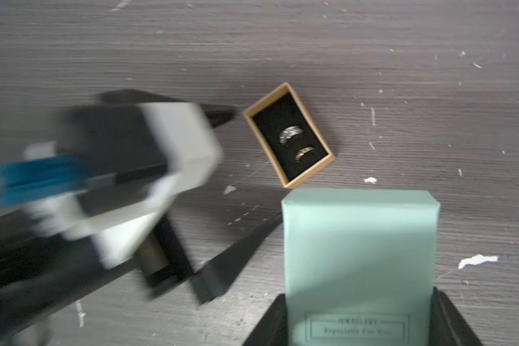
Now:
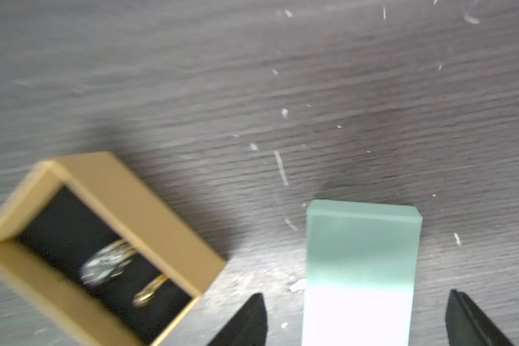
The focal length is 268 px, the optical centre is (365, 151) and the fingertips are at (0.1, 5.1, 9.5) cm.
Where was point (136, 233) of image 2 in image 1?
[311, 122]
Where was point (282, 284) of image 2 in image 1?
[359, 177]
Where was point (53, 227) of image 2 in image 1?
[269, 115]
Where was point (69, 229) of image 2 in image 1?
[277, 116]
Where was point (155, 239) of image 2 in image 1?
[316, 127]
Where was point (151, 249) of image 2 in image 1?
[316, 130]
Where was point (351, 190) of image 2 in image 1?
[406, 134]
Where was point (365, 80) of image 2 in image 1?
[422, 83]
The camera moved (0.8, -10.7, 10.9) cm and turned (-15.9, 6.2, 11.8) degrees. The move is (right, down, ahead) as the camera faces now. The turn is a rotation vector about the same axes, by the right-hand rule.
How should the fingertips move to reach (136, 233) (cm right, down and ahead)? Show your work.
Same point in image 1: (311, 122)
Lens distortion: small
Corrected for the turn = (311, 122) rotated by (15.9, -6.2, -11.8) degrees = (262, 57)
Parallax in y = 57 - 233 = -176 px
Pixels from centre = 57 - 151 = -94 px
Depth = (focal length · move down - pixels from centre · move ahead) / parallax = (268 · (-10.7) - (-94) · 10.9) / (-176) = (-2867.6 - (-1024.6)) / (-176) = -1843 / (-176) = 10.5 cm
Right of the camera ≈ -9.0 cm
Down from the camera ≈ 3.0 cm
Offset = (right, down, depth) - fingertips = (-9.0, 3.0, 10.5) - (0.1, 5.1, 9.5) = (-9.1, -2.1, 1.0) cm
Between the fingers? no
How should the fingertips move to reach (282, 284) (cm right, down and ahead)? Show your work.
Same point in image 1: (359, 177)
Lens distortion: small
Corrected for the turn = (359, 177) rotated by (15.9, -6.2, -11.8) degrees = (327, 106)
Parallax in y = 106 - 284 = -178 px
Pixels from centre = 106 - 151 = -45 px
Depth = (focal length · move down - pixels from centre · move ahead) / parallax = (268 · (-10.7) - (-45) · 10.9) / (-178) = (-2867.6 - (-490.5)) / (-178) = -2377.1 / (-178) = 13.4 cm
Right of the camera ≈ -4.1 cm
Down from the camera ≈ 6.2 cm
Offset = (right, down, depth) - fingertips = (-4.1, 6.2, 13.4) - (0.1, 5.1, 9.5) = (-4.2, 1.1, 3.9) cm
Between the fingers? no
